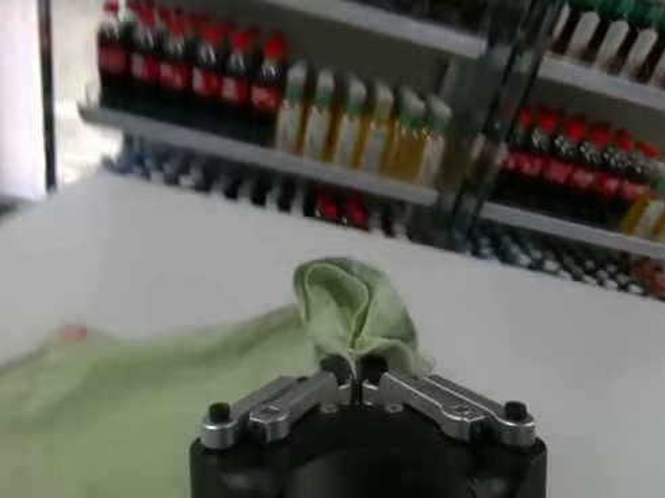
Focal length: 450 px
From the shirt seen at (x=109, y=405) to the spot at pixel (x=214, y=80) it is 90.8cm.
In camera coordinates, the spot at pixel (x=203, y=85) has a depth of 103.3cm.
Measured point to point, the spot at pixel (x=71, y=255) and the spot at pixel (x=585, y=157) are 116.6cm apart.
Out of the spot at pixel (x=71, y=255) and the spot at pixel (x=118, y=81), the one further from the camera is the spot at pixel (x=118, y=81).
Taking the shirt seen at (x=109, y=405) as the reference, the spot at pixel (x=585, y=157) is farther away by 85.9cm.
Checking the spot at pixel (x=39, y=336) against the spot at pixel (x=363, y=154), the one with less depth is the spot at pixel (x=39, y=336).
